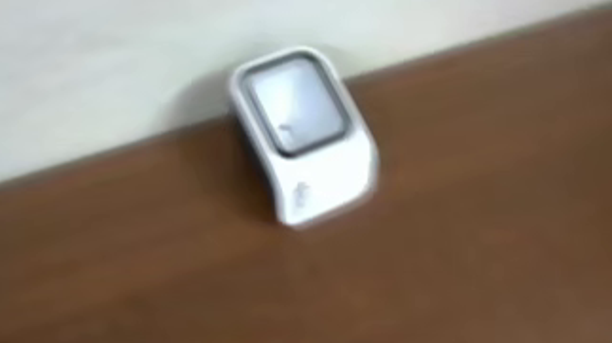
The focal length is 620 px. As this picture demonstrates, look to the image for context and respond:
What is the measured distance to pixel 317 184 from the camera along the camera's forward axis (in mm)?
503

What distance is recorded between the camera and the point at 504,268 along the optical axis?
20.48 inches

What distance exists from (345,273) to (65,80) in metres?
0.28

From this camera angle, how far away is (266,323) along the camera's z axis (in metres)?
0.47

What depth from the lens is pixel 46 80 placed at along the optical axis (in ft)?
1.59

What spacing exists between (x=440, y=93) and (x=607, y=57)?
0.19 metres

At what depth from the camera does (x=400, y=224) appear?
540 millimetres

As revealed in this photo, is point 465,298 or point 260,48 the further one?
point 260,48

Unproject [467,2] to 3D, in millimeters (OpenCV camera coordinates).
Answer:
(155, -162, 631)

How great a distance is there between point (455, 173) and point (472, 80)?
125 mm

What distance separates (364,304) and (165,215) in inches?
7.37

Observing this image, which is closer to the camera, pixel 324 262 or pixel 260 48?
pixel 324 262

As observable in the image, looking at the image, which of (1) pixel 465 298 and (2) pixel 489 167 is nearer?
(1) pixel 465 298

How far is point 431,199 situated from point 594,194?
14.8 cm

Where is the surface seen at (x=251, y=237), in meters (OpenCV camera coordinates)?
(-0.047, 0.057, 0.522)

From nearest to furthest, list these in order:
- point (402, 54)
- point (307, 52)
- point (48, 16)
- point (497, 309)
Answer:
point (48, 16), point (497, 309), point (307, 52), point (402, 54)

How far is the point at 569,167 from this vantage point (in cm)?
59.0

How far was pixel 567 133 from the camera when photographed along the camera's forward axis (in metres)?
0.62

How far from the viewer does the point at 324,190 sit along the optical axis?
0.51 metres

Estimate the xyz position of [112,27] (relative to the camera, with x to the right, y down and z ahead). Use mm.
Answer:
(-150, -111, 478)

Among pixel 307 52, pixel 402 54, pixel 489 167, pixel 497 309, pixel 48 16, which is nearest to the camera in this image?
pixel 48 16

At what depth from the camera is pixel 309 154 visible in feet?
1.63

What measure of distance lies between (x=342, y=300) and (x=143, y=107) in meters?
0.24
